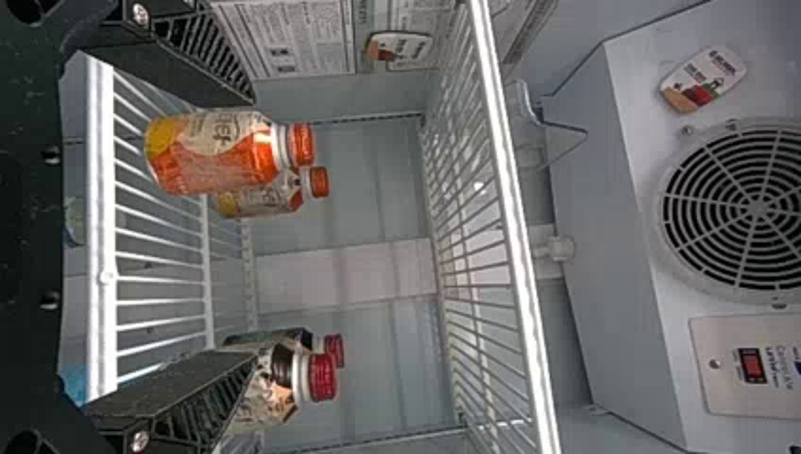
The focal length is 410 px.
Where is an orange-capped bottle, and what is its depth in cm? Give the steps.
Pixel: (216, 152)
Opposite edges: (148, 159), (313, 139)
Size in pixels = sqrt((313 - 148)**2 + (159 - 139)**2) = 166 px
Physical size ~ 13.0 cm
Depth = focal length * physical size / size in pixels = 410 * 13.0 / 166 = 32.1 cm
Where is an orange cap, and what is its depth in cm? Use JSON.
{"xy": [301, 133], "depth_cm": 35.2}
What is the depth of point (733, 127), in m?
0.417
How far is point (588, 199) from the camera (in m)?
0.551
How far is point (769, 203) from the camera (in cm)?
39.8
